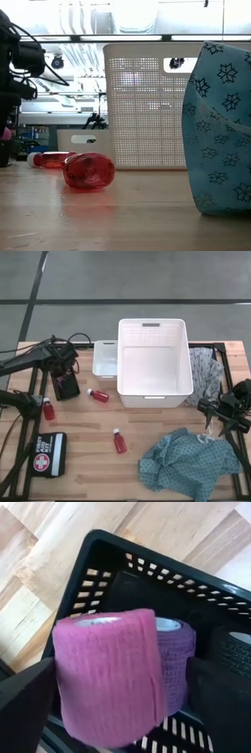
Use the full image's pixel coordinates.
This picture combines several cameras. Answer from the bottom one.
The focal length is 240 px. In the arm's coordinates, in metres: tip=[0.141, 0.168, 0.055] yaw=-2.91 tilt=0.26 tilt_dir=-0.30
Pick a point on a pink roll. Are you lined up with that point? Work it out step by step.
Pink roll: at (110, 674)
Spot straight below the gripper: (122, 666)
Gap right in the image ≈ -0.002 m
Gap up in the image ≈ 0.003 m
Image right, in the arm's axes = (cos(yaw), sin(yaw)) = (cos(-2.91), sin(-2.91)) = (-0.973, -0.230)
Image up, in the arm's axes = (-sin(yaw), cos(yaw)) = (0.230, -0.973)
Move = gap right × image right + gap up × image up = -0.002 × (-0.973, -0.230) + 0.003 × (0.230, -0.973) = (0.003, -0.002) m
New position = tip + move = (0.141, 0.168) + (0.003, -0.002) = (0.144, 0.166) m
Length of the move = √(0.003² + (-0.002)²) = 0.004 m
Lined up (within 0.02 m)? 0.004 < 0.02, so yes
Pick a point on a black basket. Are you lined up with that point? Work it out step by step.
Black basket: at (106, 579)
Spot straight below the gripper: (122, 666)
Gap right in the image ≈ -0.020 m
Gap up in the image ≈ 0.039 m
Image right, in the arm's axes = (cos(yaw), sin(yaw)) = (cos(-2.91), sin(-2.91)) = (-0.973, -0.230)
Image up, in the arm's axes = (-sin(yaw), cos(yaw)) = (0.230, -0.973)
Move = gap right × image right + gap up × image up = -0.020 × (-0.973, -0.230) + 0.039 × (0.230, -0.973) = (0.028, -0.033) m
New position = tip + move = (0.141, 0.168) + (0.028, -0.033) = (0.169, 0.135) m
Length of the move = √(0.028² + (-0.033)²) = 0.043 m
Lined up (within 0.02 m)? 0.043 ≥ 0.02, so no
